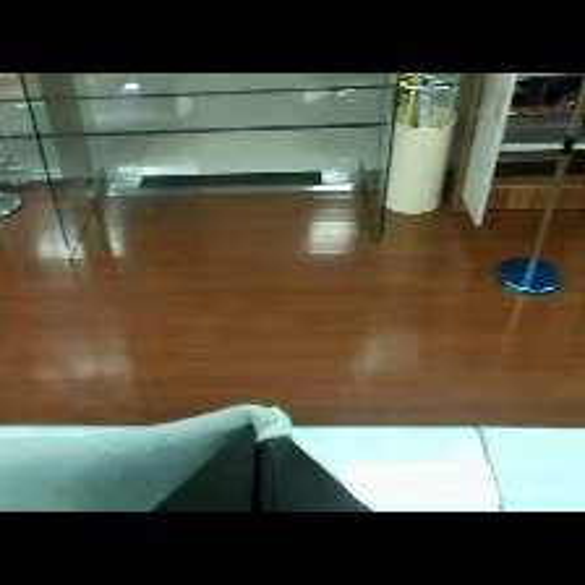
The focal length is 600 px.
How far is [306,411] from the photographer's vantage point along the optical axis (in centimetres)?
137.9

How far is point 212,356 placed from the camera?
5.113 feet

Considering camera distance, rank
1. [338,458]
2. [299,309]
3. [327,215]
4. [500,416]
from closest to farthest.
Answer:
[338,458] → [500,416] → [299,309] → [327,215]

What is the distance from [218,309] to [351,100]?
3.077 feet

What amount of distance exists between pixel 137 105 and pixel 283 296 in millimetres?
983

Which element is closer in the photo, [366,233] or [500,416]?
[500,416]

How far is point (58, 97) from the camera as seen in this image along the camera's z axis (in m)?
2.080

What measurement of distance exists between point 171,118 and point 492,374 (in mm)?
1459

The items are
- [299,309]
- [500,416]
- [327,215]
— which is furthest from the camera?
[327,215]

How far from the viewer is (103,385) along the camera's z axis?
149.2 centimetres

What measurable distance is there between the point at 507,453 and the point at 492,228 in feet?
4.566

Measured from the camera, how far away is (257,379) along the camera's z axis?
1472 mm

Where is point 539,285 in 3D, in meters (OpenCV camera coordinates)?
(0.830, -0.117, 1.746)

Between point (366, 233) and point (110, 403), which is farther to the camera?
point (366, 233)

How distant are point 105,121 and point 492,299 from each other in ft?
4.946

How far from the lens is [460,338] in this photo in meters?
1.576

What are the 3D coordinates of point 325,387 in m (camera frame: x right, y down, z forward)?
(0.172, 0.149, 1.440)

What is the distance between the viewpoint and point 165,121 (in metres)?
2.219

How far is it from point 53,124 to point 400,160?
120.9 centimetres

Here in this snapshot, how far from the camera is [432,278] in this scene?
5.905 feet

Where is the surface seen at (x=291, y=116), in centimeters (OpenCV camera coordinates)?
(13.5, -75.7, 216.0)

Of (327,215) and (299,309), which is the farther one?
(327,215)

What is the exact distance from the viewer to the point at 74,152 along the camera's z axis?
223.4 centimetres
